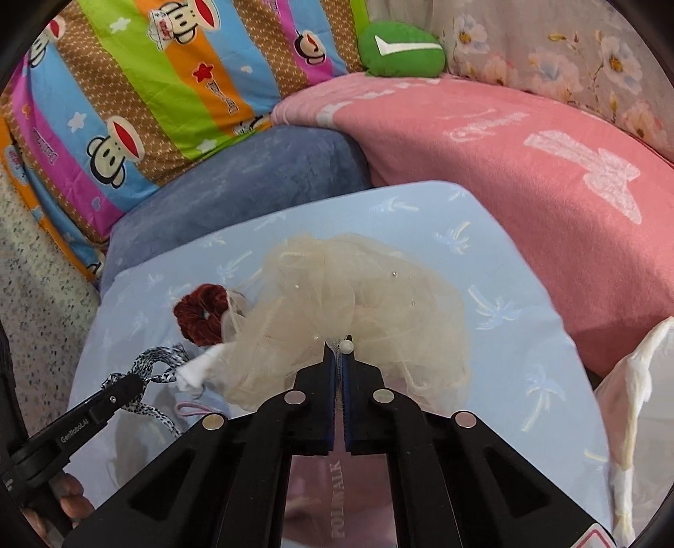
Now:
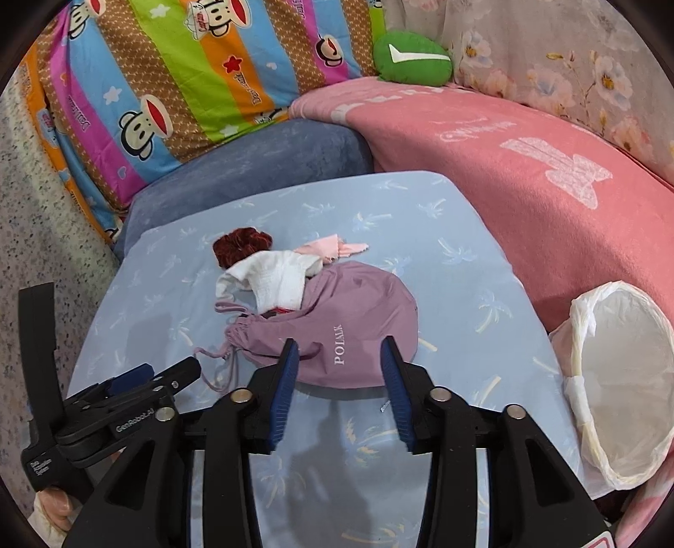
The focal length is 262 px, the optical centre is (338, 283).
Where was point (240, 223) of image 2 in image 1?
[208, 272]
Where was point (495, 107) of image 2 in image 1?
[501, 96]
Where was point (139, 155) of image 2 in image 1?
[112, 183]
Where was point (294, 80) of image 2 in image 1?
[274, 83]
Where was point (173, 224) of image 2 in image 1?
[142, 267]
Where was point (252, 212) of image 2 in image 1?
[223, 253]
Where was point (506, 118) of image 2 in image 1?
[516, 108]
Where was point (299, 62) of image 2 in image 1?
[277, 62]
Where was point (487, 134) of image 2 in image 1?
[504, 129]
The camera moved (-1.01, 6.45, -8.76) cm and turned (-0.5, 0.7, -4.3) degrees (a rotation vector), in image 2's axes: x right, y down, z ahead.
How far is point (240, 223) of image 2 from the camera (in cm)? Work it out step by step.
Same point in image 1: (208, 272)
Lens distortion: too large to triangulate
Depth by eye ~ 38.9 cm
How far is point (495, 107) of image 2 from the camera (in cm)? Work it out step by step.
Same point in image 1: (501, 96)
Lens distortion: too large to triangulate
Depth by eye ~ 55.6 cm
